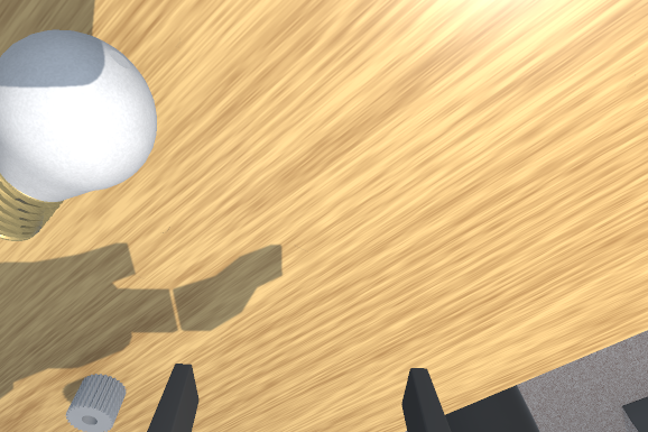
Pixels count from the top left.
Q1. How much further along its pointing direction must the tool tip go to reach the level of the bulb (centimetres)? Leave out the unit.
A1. 4.2

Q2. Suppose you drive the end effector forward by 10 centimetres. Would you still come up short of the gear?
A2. No

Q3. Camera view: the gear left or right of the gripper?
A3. left

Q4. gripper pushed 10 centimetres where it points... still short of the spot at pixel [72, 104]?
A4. No

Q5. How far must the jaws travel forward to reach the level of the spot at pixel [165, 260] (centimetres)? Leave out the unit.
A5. 9.1

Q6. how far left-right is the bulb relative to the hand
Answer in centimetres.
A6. 7.0 left

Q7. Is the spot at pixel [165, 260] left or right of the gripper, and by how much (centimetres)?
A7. 6.7 left

